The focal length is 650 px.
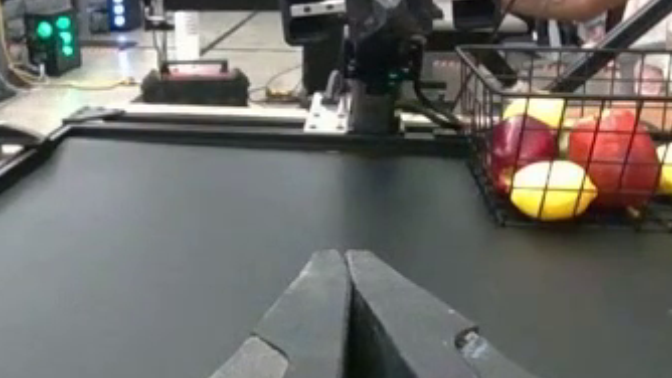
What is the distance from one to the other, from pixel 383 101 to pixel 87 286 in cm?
42.7

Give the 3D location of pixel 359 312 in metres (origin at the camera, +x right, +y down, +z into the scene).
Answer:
(0.003, 0.017, 0.088)

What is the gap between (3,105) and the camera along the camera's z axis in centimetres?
378.5

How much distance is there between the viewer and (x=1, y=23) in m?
4.088

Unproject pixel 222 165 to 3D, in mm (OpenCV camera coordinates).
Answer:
(-119, -24, 671)

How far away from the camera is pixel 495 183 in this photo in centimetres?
64.6

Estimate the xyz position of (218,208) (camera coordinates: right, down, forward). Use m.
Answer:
(-0.105, 0.017, 0.573)

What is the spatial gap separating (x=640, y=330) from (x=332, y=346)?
1.343 feet

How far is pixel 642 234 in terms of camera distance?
0.568m

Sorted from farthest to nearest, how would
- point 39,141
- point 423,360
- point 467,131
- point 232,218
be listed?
point 467,131
point 39,141
point 232,218
point 423,360

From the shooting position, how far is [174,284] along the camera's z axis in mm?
456

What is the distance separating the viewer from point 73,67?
4.717 m

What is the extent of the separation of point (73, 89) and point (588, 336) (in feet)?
13.930

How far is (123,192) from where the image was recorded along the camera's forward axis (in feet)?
1.961

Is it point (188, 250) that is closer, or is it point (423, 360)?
point (423, 360)

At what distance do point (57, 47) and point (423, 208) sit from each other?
462.5cm

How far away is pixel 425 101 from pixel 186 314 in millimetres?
491

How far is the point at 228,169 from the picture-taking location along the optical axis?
0.665 m

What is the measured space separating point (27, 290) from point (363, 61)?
1.463ft

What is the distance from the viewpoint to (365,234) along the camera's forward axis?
21.37 inches

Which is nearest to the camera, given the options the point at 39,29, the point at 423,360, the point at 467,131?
the point at 423,360

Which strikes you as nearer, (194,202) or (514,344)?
(514,344)

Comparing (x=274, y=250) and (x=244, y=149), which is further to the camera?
(x=244, y=149)
